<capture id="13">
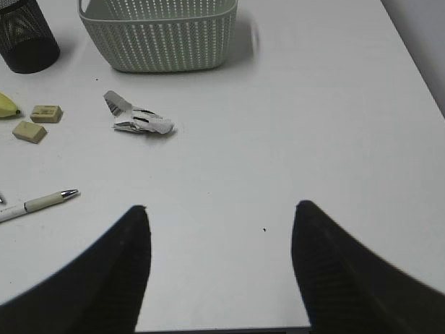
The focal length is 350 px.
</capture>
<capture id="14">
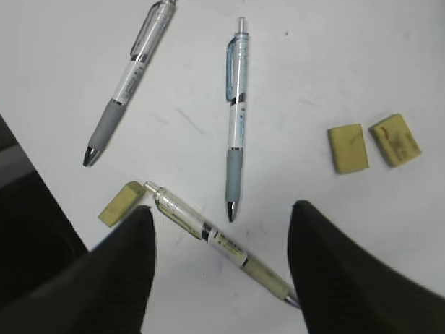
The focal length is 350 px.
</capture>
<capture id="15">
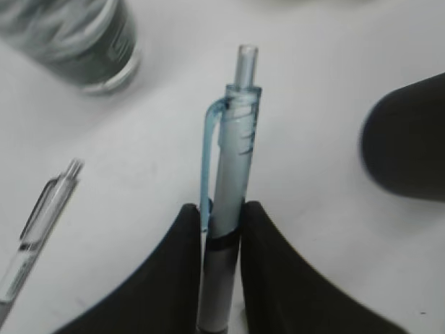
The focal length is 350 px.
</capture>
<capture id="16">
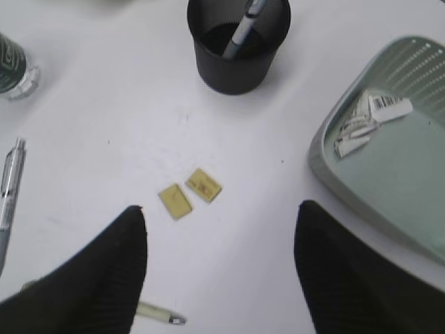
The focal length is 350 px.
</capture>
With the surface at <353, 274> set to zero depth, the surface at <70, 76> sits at 29 cm.
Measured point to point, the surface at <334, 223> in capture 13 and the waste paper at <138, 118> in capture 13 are 37 cm apart.
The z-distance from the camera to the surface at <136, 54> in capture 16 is 37 cm.
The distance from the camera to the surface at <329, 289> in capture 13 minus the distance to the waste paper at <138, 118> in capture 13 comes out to -35 cm.
